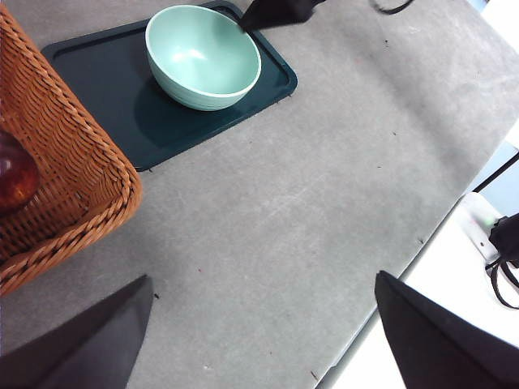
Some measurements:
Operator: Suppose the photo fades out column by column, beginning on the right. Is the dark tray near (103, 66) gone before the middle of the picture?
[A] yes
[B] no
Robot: [B] no
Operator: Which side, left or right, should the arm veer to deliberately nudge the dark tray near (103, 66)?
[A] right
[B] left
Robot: [B] left
